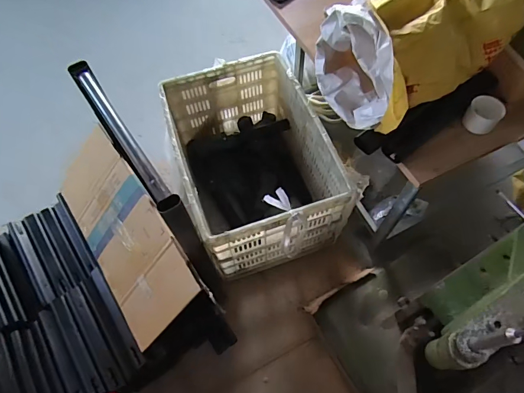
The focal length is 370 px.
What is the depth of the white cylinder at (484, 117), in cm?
76.1
